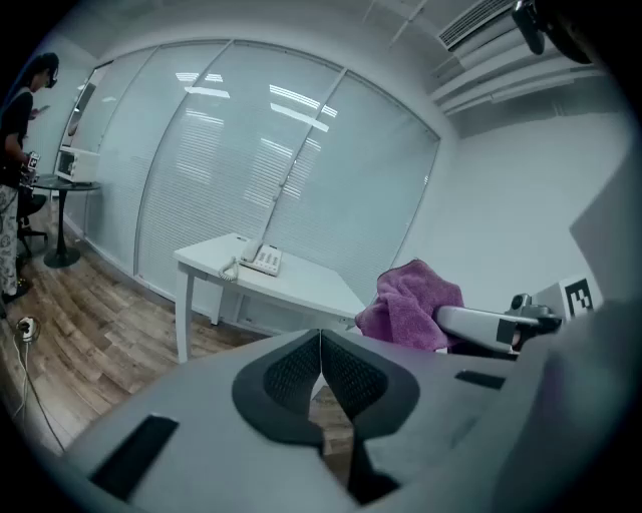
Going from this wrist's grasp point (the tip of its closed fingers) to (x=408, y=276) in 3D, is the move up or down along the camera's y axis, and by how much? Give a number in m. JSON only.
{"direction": "up", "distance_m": 0.031}

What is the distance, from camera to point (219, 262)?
48.6cm

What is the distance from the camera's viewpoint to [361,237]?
1.165 metres

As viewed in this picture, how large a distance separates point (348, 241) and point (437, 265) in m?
0.670

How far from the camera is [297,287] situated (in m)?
0.604

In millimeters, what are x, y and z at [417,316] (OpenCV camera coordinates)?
(90, 58, 124)

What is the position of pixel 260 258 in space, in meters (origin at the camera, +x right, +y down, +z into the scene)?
(-0.265, 0.010, 0.611)

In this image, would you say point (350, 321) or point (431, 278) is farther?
point (350, 321)

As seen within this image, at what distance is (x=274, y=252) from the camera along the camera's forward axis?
2.295 ft

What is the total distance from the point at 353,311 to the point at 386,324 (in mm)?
499

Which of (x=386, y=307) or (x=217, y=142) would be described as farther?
(x=217, y=142)

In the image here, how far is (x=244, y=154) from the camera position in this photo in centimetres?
85.4

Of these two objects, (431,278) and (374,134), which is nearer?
(431,278)

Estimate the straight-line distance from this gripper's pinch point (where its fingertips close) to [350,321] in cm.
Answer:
56.4

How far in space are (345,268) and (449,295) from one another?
107.7 centimetres

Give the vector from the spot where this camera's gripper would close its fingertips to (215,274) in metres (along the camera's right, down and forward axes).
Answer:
(-0.360, 0.007, 0.321)

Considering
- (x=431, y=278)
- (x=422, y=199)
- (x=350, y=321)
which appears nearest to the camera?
(x=431, y=278)

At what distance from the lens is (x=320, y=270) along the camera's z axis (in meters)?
1.025

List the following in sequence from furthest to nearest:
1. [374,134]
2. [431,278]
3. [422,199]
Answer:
1. [422,199]
2. [374,134]
3. [431,278]

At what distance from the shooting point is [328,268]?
1178 mm

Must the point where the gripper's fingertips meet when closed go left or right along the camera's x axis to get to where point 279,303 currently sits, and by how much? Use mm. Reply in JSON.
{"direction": "left", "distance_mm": 167}

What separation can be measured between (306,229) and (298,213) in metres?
0.128

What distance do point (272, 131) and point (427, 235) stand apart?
138.2 cm

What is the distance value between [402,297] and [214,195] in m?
1.207

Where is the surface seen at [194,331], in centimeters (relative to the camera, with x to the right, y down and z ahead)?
(-96.9, 57.0, 86.2)

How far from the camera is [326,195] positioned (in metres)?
1.042

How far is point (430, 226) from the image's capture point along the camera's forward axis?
3.392 feet
